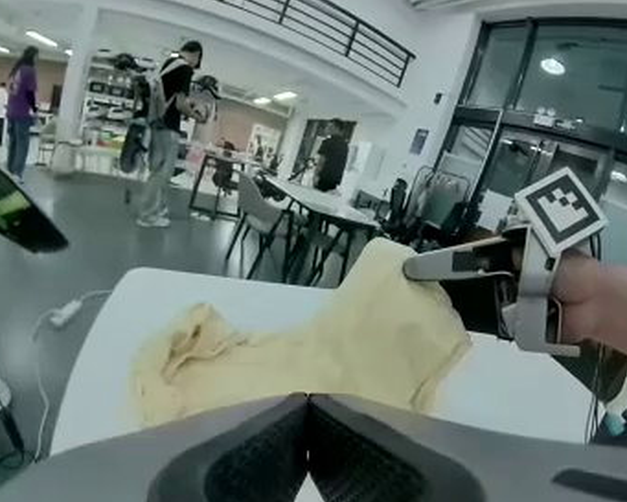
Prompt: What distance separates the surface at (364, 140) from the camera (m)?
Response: 6.095m.

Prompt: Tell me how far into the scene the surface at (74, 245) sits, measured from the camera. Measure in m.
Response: 1.748m.

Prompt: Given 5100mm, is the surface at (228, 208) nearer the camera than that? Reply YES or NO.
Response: YES.

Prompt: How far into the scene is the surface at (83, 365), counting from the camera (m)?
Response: 0.265m.

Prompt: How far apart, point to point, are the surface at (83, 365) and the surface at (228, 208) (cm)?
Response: 378.5cm.

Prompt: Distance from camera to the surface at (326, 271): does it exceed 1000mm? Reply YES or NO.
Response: YES.

